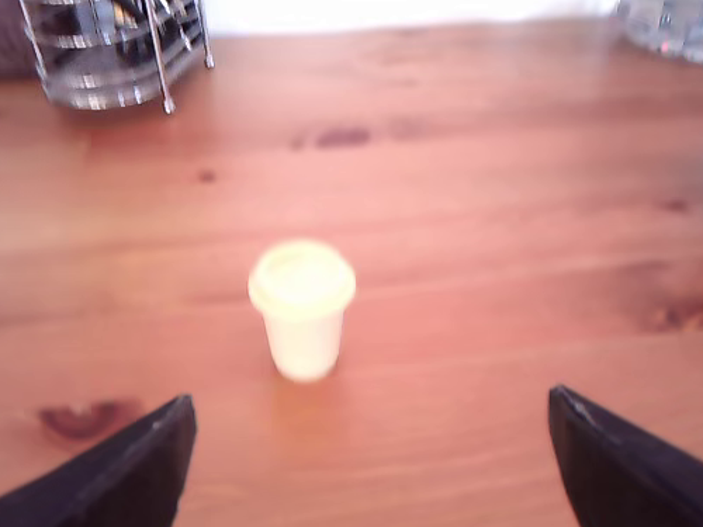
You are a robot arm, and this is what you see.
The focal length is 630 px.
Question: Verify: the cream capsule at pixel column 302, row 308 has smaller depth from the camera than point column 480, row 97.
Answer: Yes

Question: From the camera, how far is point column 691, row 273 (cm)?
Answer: 29.1

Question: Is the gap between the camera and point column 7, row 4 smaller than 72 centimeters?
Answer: Yes

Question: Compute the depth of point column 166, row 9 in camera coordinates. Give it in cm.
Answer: 43.4

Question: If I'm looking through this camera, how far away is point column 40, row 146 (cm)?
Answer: 39.9

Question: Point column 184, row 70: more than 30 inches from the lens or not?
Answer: No

